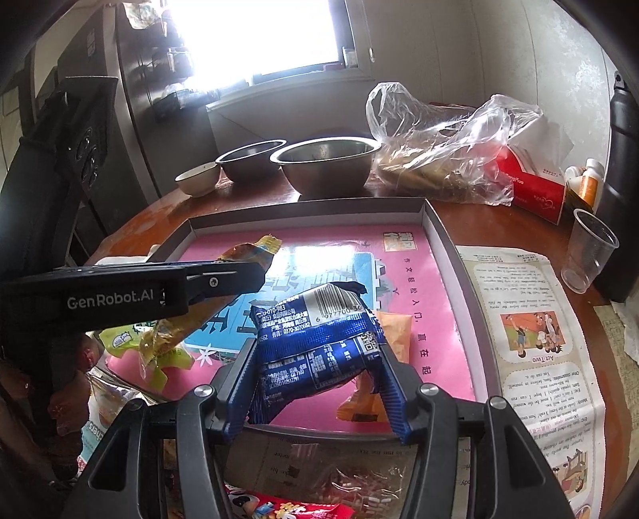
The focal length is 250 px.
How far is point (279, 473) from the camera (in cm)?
10.7
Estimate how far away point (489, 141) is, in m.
0.19
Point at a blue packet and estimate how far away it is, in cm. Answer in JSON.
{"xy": [318, 337], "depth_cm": 10.3}
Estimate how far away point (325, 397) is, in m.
0.13
